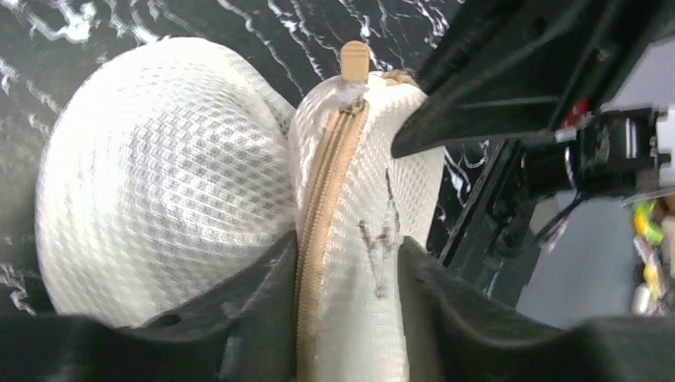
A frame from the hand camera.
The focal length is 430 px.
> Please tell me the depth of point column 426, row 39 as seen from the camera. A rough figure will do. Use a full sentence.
The estimated depth of point column 426, row 39 from the camera is 17 inches.
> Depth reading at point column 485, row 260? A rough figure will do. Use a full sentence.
Relative to the camera, point column 485, row 260 sits at a depth of 18 inches.
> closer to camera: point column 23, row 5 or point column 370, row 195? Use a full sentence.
Of point column 23, row 5 and point column 370, row 195, the camera is closer to point column 370, row 195.
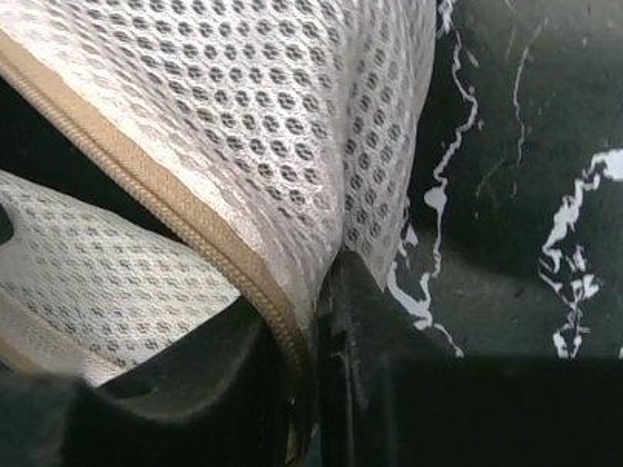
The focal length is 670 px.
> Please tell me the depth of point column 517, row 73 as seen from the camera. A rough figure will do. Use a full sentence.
The estimated depth of point column 517, row 73 from the camera is 8 inches.
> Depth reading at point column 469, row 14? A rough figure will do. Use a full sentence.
Relative to the camera, point column 469, row 14 sits at a depth of 8 inches.
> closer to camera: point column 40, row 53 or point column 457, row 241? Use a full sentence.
Of point column 40, row 53 and point column 457, row 241, the camera is closer to point column 40, row 53.
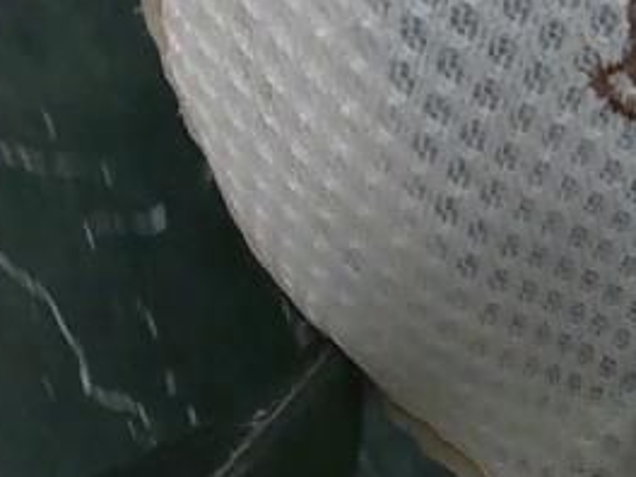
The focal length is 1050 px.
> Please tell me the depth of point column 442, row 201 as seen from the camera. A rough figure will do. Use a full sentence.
The estimated depth of point column 442, row 201 from the camera is 5 inches.
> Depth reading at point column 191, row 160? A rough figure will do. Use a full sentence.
Relative to the camera, point column 191, row 160 sits at a depth of 7 inches.
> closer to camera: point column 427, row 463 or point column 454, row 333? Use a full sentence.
Of point column 427, row 463 and point column 454, row 333, the camera is closer to point column 454, row 333.
